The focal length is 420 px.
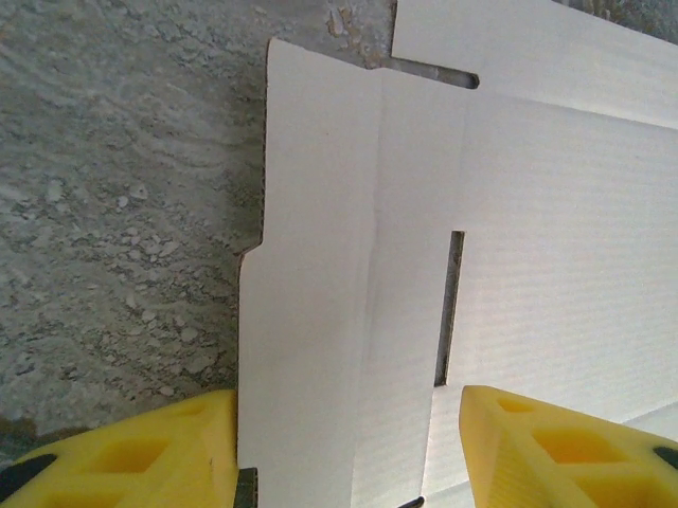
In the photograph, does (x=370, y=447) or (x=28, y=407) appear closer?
(x=28, y=407)

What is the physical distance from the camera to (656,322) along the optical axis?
0.634 ft

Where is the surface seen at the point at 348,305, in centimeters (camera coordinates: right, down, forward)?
(0.1, 1.3, 10.8)

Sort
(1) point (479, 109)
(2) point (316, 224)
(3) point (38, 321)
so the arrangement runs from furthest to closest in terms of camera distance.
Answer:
(1) point (479, 109)
(2) point (316, 224)
(3) point (38, 321)

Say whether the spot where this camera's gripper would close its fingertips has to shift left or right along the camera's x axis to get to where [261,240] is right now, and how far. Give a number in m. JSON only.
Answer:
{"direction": "left", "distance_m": 0.020}

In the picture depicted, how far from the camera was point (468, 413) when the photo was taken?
3.46 inches

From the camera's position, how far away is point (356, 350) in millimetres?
112

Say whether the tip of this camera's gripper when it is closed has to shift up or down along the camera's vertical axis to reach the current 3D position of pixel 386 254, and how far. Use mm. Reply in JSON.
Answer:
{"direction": "up", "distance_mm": 35}

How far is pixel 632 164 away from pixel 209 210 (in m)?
0.16

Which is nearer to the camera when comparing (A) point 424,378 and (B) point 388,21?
(B) point 388,21

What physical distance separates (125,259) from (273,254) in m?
0.03

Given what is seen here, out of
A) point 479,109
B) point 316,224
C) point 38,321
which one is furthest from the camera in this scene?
point 479,109

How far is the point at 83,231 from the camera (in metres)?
0.08

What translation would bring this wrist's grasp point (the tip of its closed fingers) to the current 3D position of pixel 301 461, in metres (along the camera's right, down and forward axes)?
(-0.013, 0.020, 0.016)

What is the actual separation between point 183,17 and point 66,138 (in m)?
0.03

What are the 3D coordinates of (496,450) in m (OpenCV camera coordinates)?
(0.027, 0.034, 0.072)

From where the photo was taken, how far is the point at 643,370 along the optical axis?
0.641 feet

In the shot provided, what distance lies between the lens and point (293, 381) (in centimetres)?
10.3

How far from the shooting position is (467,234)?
0.13 meters

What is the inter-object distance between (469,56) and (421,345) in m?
0.08

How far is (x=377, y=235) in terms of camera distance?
109 millimetres

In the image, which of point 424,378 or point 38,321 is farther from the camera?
point 424,378

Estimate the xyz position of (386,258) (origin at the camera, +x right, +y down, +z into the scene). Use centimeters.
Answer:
(1.1, 0.1, 11.2)

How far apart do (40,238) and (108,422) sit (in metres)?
0.04

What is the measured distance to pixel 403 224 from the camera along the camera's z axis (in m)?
0.11

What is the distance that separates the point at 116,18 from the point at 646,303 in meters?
0.22

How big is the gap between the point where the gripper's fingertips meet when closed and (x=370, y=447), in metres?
0.04
